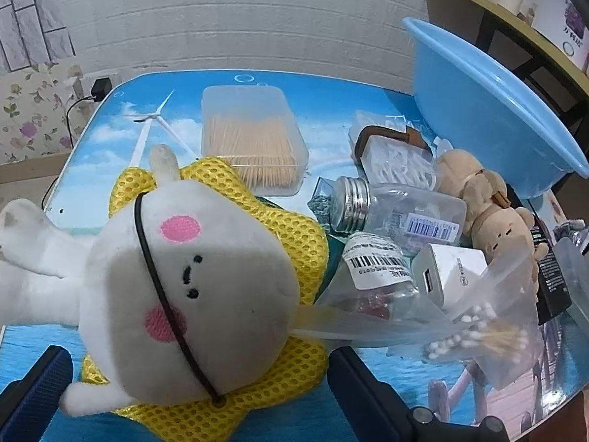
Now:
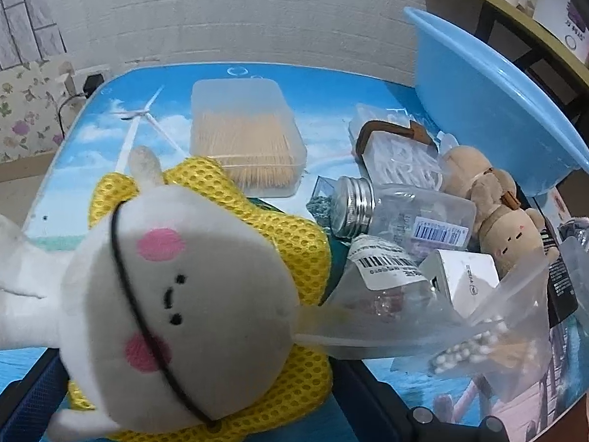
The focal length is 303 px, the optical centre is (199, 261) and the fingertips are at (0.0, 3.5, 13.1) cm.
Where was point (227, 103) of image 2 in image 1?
[235, 109]
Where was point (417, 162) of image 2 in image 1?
[412, 164]
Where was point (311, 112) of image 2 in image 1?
[313, 118]
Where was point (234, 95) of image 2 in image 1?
[241, 101]
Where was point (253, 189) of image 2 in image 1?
[259, 188]
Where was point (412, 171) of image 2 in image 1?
[407, 172]
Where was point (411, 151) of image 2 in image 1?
[406, 154]
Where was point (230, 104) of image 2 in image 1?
[238, 110]
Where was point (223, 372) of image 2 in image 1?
[229, 342]
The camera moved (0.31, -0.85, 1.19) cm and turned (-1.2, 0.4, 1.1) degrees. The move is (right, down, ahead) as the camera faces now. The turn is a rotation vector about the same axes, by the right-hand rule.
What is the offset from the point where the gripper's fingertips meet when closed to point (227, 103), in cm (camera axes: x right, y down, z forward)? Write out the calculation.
Match in image 1: (235, 109)
Lens distortion: too large to triangulate
Depth by eye ≈ 16.9 cm
Right of the camera ≈ 1.7 cm
Down from the camera ≈ -9.8 cm
Offset = (right, down, depth) − fingertips = (1.7, -9.8, 16.9) − (0.0, 3.5, 13.1) = (1.7, -13.3, 3.8) cm
Would closing now pinch that exact spot? no
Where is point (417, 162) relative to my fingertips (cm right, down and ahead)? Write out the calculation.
Match in image 1: (412, 164)
Lens distortion: too large to triangulate
Depth by eye ≈ 14.5 cm
Right of the camera ≈ 13.5 cm
Down from the camera ≈ -6.2 cm
Offset = (right, down, depth) − fingertips = (13.5, -6.2, 14.5) − (0.0, 3.5, 13.1) = (13.5, -9.7, 1.4) cm
Would closing now pinch that exact spot? no
